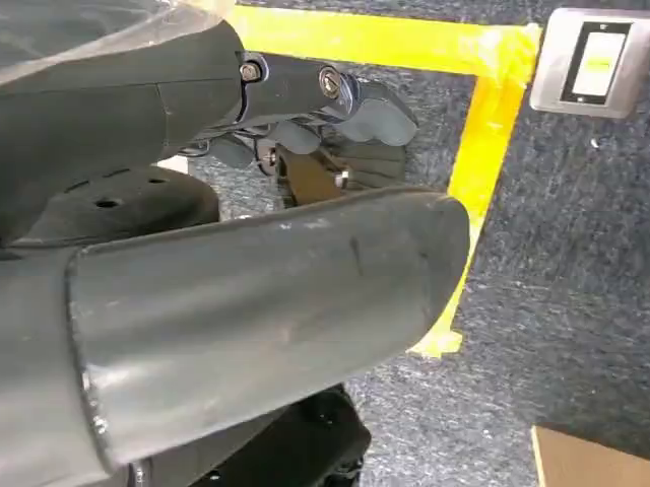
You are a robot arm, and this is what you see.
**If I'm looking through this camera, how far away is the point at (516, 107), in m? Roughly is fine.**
around 0.65 m

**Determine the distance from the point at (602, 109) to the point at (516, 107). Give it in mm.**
around 109 mm

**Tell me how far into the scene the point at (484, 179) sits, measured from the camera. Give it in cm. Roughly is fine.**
around 70 cm

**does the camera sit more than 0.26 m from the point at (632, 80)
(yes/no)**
yes

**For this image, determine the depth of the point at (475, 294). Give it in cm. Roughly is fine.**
around 78 cm

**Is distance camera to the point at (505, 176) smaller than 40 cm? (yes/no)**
no

